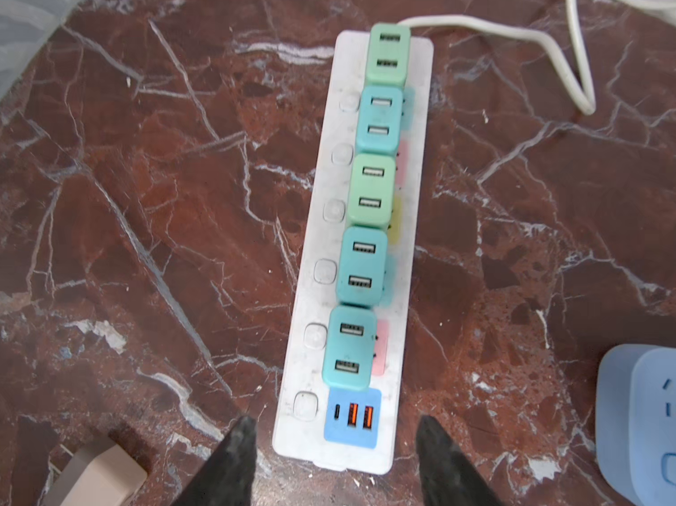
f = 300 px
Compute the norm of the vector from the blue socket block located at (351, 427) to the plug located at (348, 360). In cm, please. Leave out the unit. 6.3
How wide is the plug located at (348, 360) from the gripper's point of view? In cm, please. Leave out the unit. 2.5
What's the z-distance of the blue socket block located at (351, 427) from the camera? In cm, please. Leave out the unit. 19.6
